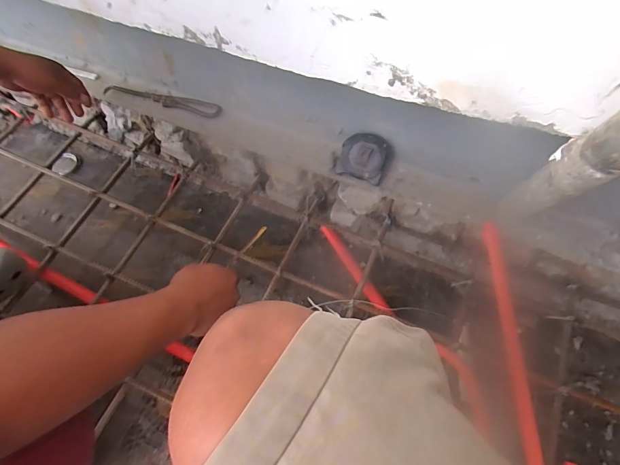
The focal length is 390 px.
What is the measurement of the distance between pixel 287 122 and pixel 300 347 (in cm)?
61.8

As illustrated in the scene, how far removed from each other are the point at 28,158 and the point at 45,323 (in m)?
0.890

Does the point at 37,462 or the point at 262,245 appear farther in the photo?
the point at 262,245

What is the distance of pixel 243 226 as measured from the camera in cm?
93.0

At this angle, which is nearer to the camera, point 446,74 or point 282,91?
point 446,74

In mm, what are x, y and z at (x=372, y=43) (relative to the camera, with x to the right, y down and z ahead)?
(68, -206, 421)

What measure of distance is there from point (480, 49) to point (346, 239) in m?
0.523

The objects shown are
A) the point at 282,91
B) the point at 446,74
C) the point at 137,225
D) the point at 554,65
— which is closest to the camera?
the point at 554,65

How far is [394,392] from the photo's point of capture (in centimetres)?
22.1

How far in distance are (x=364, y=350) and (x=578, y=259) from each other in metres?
0.543

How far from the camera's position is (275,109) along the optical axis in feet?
2.453

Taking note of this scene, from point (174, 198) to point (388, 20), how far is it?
681 millimetres

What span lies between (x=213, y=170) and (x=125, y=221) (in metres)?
0.248

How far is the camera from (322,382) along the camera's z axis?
197 millimetres

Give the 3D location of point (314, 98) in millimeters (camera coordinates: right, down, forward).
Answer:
(8, -240, 691)

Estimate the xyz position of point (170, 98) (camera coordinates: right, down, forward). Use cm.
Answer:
(-28.7, -27.5, 79.9)

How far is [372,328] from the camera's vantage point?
0.826 ft

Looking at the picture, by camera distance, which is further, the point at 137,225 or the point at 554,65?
the point at 137,225

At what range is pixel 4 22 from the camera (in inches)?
36.06

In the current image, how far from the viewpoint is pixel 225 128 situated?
32.31 inches

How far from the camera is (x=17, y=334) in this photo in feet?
1.024

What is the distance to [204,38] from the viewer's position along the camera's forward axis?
1.709 feet

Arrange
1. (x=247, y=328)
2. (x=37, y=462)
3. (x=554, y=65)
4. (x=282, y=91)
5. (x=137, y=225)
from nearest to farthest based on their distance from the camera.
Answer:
1. (x=247, y=328)
2. (x=37, y=462)
3. (x=554, y=65)
4. (x=282, y=91)
5. (x=137, y=225)
